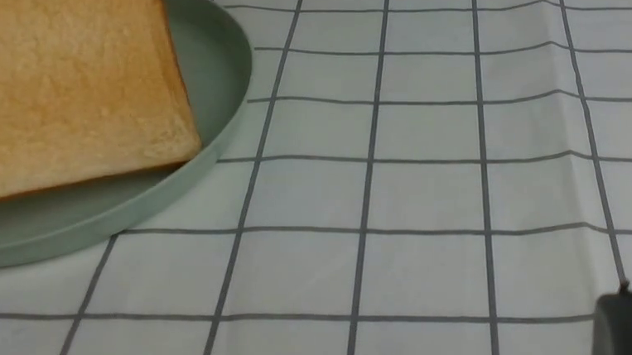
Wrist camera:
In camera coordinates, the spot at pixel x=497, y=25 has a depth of 37.3 cm.
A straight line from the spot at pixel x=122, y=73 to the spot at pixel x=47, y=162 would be 4.4 cm long.
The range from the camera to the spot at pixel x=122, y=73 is 30.7 cm.
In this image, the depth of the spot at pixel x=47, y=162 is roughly 29.5 cm.
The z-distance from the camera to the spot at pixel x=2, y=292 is 28.4 cm.
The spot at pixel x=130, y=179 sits 31.5 cm from the camera.
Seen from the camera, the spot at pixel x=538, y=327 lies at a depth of 24.1 cm.
